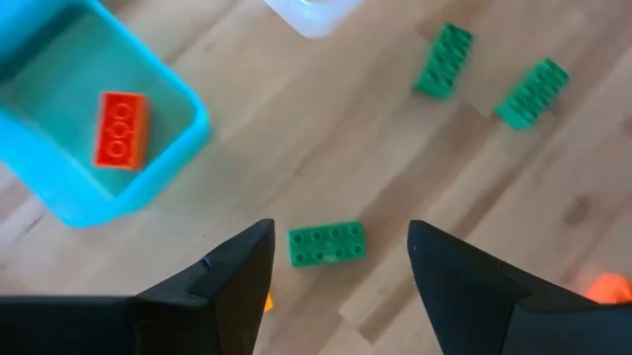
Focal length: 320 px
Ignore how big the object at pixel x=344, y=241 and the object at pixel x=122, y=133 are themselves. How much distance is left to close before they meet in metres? 0.138
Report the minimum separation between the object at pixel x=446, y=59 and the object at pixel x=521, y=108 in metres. 0.046
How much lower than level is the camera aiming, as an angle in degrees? 84
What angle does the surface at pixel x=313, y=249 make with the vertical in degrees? 88
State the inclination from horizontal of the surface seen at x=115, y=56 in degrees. 1
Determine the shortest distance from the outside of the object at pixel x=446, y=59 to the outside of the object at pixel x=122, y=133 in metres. 0.238
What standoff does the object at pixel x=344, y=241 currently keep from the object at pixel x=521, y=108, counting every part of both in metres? 0.168
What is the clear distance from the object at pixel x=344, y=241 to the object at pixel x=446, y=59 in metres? 0.134
